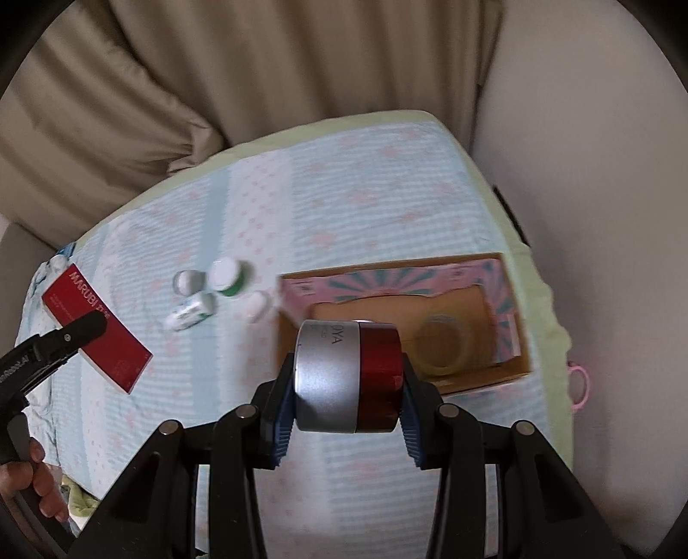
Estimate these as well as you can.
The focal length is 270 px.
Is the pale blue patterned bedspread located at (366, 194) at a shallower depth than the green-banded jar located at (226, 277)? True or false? False.
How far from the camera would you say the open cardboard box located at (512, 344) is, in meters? 0.284 m.
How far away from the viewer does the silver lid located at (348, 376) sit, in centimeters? 9.3 cm.
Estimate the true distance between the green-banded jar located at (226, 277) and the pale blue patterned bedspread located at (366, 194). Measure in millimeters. 312 mm.
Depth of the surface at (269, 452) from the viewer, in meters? 0.062 m.
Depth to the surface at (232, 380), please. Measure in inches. 16.1 in.
